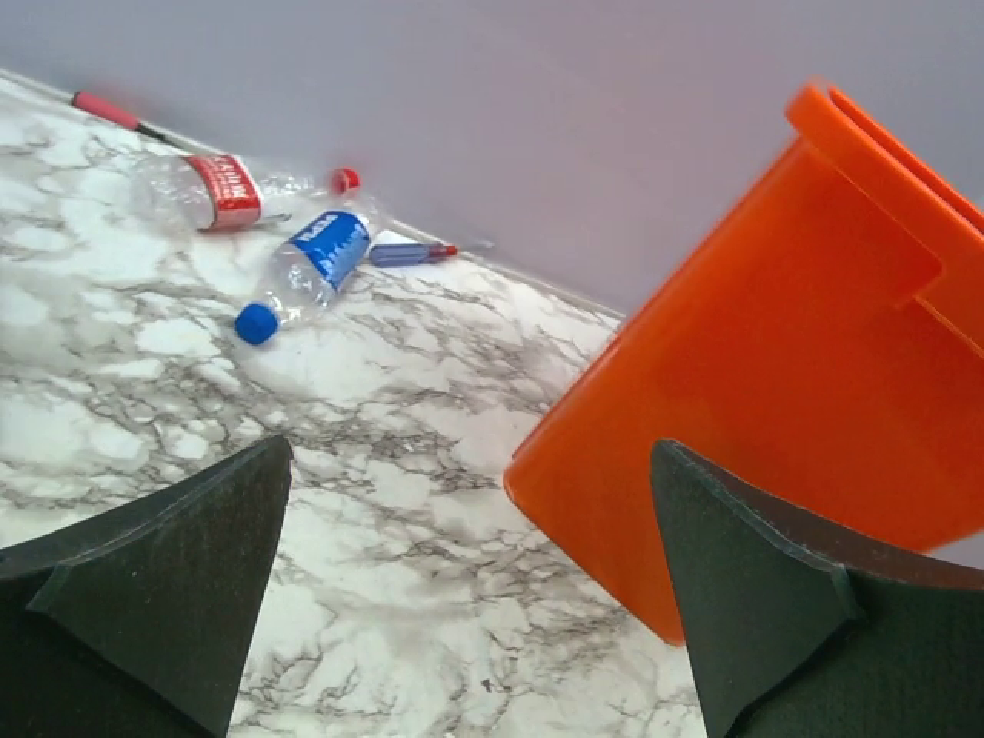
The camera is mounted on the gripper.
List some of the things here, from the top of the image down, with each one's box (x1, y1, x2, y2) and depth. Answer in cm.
- orange plastic bin: [506, 88, 984, 643], 35.4 cm
- red screwdriver: [71, 91, 184, 148], 57.4 cm
- clear plastic bottle: [134, 155, 360, 232], 51.6 cm
- clear plastic bottle: [235, 195, 386, 346], 53.7 cm
- blue screwdriver: [367, 243, 458, 268], 66.3 cm

